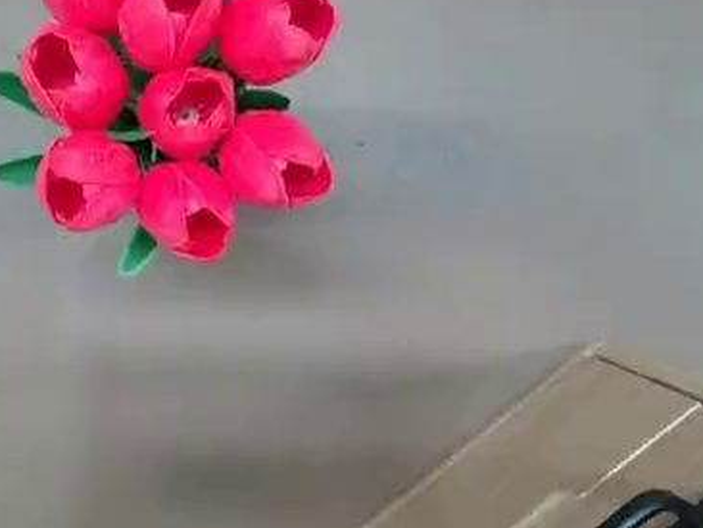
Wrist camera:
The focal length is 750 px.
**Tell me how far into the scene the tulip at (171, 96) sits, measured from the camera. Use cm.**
Approximately 23.9 centimetres.

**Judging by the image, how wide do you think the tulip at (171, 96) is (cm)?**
roughly 3.3 centimetres

